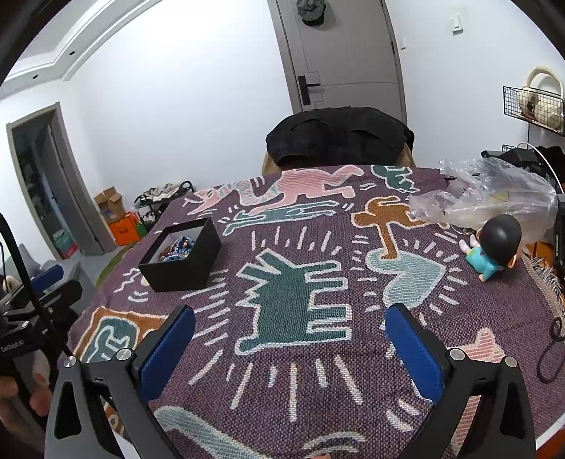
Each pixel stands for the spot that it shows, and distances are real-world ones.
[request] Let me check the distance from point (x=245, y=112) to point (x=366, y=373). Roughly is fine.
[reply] 180 centimeters
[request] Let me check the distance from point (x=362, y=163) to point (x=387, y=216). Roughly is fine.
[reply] 33 centimeters
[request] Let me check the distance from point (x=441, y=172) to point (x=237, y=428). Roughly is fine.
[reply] 51 centimeters
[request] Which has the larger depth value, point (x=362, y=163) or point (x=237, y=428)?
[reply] Point (x=362, y=163)
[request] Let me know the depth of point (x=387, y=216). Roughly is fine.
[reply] 37 centimeters
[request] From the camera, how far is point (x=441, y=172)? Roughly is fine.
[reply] 36 centimeters
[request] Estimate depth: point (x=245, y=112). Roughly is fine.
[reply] 159 centimeters
